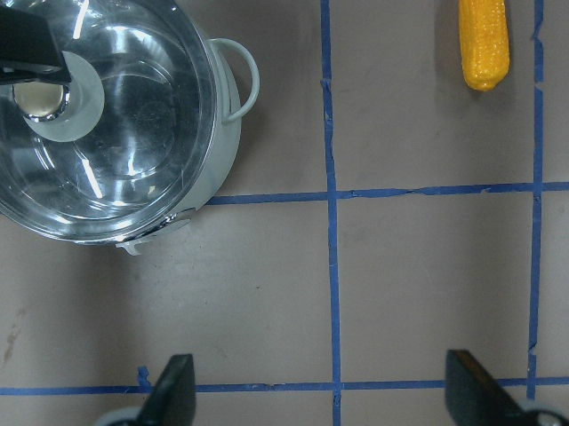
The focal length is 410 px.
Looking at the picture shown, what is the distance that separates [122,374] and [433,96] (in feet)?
1.670

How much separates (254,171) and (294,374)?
0.256 meters

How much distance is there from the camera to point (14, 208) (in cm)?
36.9

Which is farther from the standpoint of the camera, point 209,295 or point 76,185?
point 209,295

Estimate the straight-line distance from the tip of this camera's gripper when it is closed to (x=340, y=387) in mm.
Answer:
387

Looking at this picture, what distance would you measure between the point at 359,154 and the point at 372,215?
0.073 meters

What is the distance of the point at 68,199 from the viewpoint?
1.260 feet

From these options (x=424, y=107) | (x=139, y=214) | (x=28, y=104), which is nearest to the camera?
(x=28, y=104)

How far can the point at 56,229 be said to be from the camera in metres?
0.375

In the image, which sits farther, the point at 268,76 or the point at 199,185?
the point at 268,76

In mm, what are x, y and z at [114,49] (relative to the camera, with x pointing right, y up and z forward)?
(-168, 154, 392)

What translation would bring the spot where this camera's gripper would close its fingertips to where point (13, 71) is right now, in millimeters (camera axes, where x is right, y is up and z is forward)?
(-166, 138, 70)

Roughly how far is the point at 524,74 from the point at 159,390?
1.631ft

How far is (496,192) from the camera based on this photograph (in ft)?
1.554

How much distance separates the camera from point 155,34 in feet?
1.231

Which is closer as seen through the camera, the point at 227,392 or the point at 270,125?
the point at 270,125

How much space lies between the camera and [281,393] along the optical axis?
0.513m

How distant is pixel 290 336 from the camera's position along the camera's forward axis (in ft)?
1.655

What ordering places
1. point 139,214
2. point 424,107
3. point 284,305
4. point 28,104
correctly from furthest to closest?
point 284,305 > point 424,107 > point 139,214 > point 28,104

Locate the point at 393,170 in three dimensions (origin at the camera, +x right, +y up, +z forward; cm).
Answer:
(12.0, 4.6, 47.7)

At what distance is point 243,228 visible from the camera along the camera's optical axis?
493 millimetres

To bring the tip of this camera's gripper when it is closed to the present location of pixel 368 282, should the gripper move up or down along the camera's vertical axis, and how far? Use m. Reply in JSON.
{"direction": "down", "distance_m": 0.027}

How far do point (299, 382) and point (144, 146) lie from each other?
334 mm

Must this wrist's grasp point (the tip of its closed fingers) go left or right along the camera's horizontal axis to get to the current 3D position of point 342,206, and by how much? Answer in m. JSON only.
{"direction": "right", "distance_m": 0.051}

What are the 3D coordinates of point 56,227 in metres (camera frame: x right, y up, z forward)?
(-0.214, -0.016, 0.375)

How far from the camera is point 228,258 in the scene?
0.498m

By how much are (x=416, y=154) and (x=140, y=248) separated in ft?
1.141
